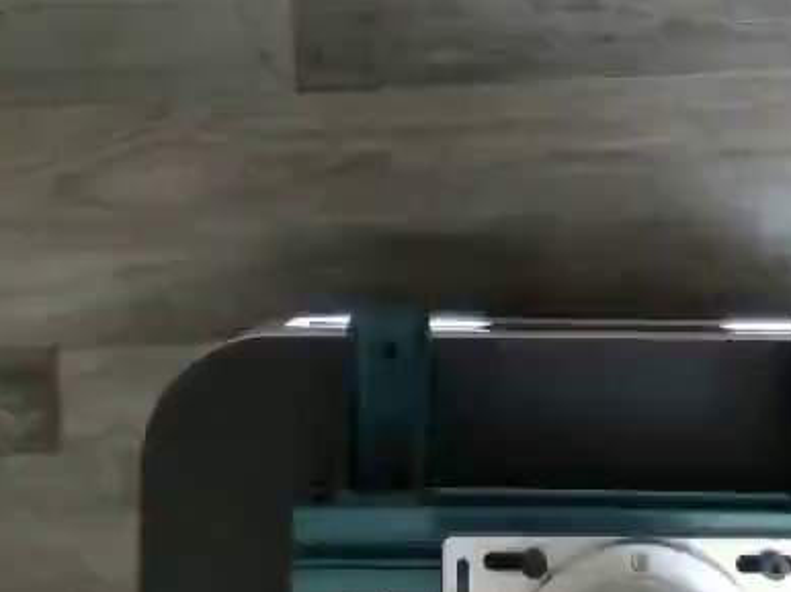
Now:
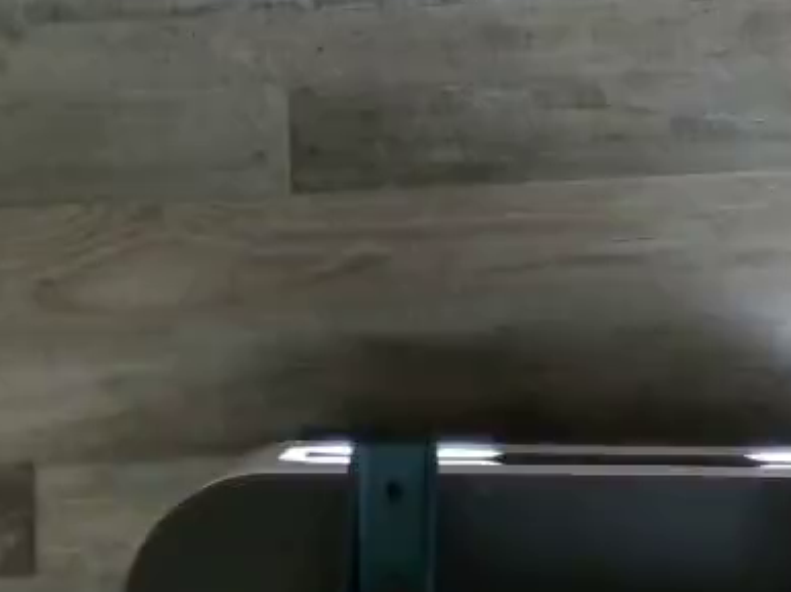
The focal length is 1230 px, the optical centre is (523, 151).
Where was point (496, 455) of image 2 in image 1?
[486, 325]
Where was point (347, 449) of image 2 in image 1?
[346, 318]
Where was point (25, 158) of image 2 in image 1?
[42, 59]
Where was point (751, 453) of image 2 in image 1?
[723, 324]
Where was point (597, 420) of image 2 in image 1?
[589, 308]
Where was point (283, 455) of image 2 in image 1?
[289, 323]
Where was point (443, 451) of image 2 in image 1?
[436, 320]
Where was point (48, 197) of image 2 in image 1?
[64, 96]
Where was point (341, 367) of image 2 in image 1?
[346, 258]
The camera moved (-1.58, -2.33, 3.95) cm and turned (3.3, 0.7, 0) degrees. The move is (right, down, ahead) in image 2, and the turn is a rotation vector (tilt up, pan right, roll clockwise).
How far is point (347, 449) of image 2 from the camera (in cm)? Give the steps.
In image 1: (346, 318)
Lens distortion: small
Corrected for the turn = (346, 318) rotated by (-3.3, -0.7, 0) degrees = (329, 391)
Shift in y = 391 - 449 = -58 px
Pixels from centre = 391 - 151 = 240 px
Depth = (focal length × move down - pixels from centre × move ahead) / shift = (1230 × (-2.33) - 240 × 3.95) / (-58) = (-2865.9 - 948) / (-58) = -3813.9 / (-58) = 65.8 cm
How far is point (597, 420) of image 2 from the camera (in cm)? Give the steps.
In image 1: (589, 308)
Lens distortion: small
Corrected for the turn = (589, 308) rotated by (-3.3, -0.7, 0) degrees = (574, 380)
Shift in y = 380 - 420 = -40 px
Pixels from centre = 380 - 151 = 229 px
Depth = (focal length × move down - pixels from centre × move ahead) / shift = (1230 × (-2.33) - 229 × 3.95) / (-40) = (-2865.9 - 904.55) / (-40) = -3770.45 / (-40) = 94.3 cm
